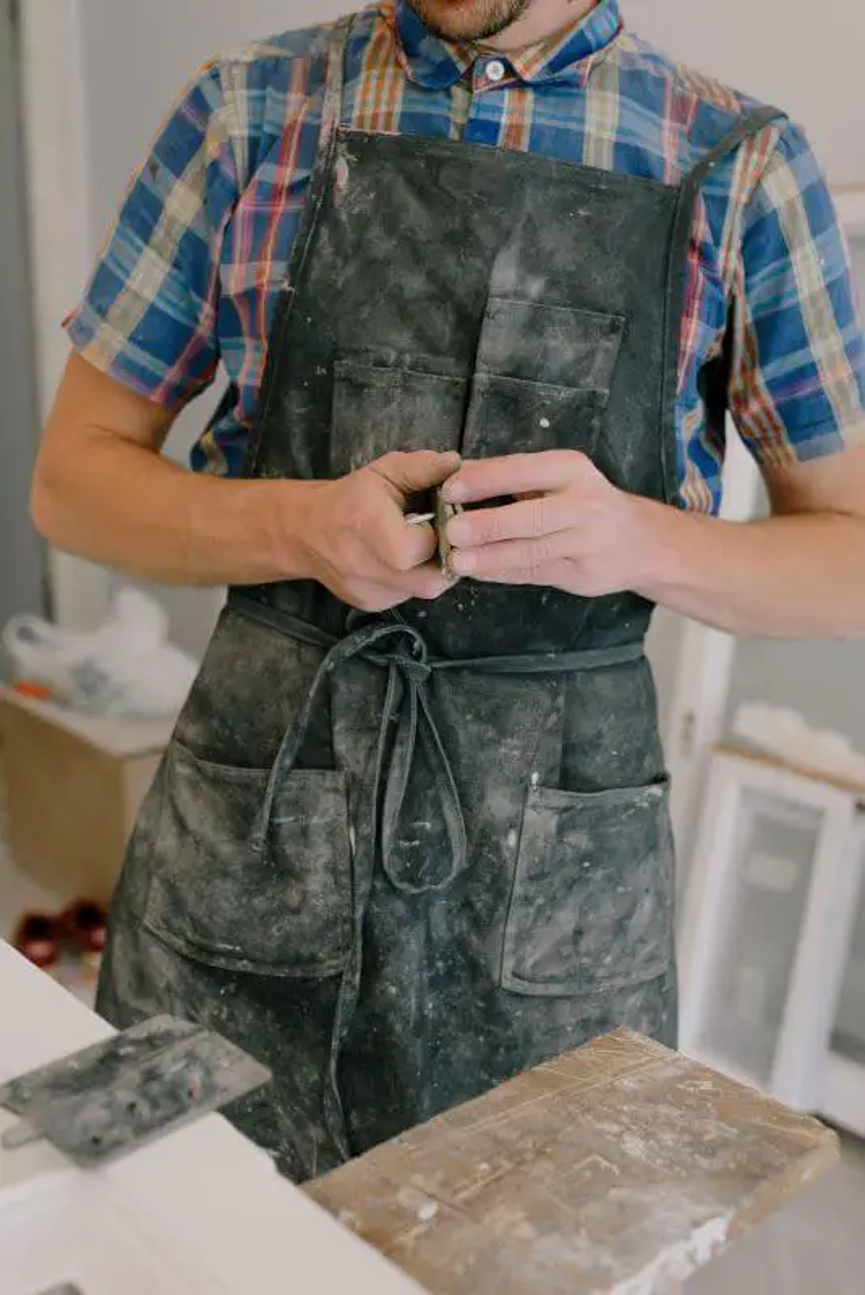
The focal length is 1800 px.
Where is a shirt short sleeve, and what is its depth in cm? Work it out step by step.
Location: (166, 256)
Endpoints: (136, 389), (211, 65)
Size in pixels = sqrt((211 - 136)^2 + (389 - 65)^2) = 333 px
Physical size: about 25.2 cm
Distance = focal length * physical size / size in pixels = 1800 * 25.2 / 333 = 136.2 cm
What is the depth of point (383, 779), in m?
1.321
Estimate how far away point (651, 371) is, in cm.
131.8
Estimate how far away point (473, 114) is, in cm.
131.4
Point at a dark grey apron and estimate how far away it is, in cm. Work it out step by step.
Location: (455, 721)
Endpoints: (342, 1158), (512, 154)
Size in pixels = sqrt((512 - 342)^2 + (1158 - 154)^2) = 1018 px
Physical size: about 75.5 cm
Distance = focal length * physical size / size in pixels = 1800 * 75.5 / 1018 = 133.5 cm
